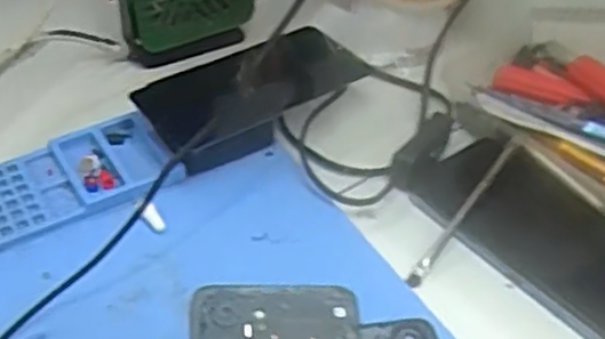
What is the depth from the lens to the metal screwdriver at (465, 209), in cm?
48.8
